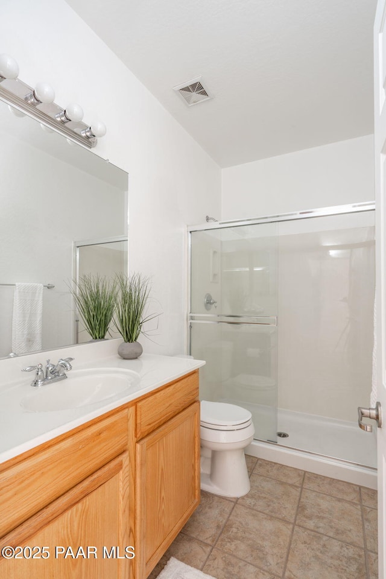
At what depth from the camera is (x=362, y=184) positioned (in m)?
2.59

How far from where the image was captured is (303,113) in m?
2.28

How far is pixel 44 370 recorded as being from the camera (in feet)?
4.13

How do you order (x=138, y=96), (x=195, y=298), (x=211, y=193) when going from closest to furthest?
(x=138, y=96), (x=195, y=298), (x=211, y=193)

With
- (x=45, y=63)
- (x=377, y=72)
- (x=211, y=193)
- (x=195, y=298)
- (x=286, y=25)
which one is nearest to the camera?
(x=377, y=72)

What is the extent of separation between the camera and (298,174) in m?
2.86

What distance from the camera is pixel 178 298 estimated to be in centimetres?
241

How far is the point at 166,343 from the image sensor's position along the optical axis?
2225mm

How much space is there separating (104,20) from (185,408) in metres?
2.02

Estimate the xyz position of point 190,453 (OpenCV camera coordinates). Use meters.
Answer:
(-0.01, 0.80, 1.45)

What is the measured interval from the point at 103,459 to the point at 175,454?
0.49 m

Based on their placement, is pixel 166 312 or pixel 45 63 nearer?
pixel 45 63

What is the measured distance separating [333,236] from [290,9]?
1.74m

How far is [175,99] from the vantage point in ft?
6.97

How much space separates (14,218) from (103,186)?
577 millimetres

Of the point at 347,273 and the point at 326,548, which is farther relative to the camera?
the point at 347,273

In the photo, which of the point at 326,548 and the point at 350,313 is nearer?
the point at 326,548

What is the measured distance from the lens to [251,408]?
234cm

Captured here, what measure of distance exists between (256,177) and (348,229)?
3.45 feet

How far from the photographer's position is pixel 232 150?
2.84 metres

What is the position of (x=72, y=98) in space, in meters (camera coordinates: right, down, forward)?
(-0.60, -0.95, 1.47)

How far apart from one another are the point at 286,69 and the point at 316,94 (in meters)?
0.35

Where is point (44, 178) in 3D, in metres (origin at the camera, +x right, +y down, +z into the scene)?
(-0.67, -0.50, 1.34)
